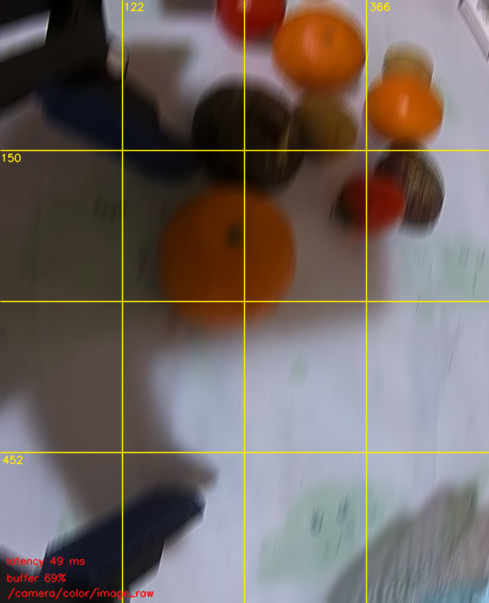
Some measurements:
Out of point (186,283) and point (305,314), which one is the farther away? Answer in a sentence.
Depth comparison of point (186,283) and point (305,314): the farther is point (305,314).
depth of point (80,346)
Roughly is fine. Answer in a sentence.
Point (80,346) is at a depth of 10 cm.
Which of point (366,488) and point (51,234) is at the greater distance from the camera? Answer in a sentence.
When point (366,488) and point (51,234) are compared by camera distance, the farther is point (366,488).
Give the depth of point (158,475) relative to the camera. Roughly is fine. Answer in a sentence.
Point (158,475) lies at roughly 11 cm from the camera.
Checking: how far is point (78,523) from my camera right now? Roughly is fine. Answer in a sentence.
Looking through the camera, point (78,523) is about 10 cm away.
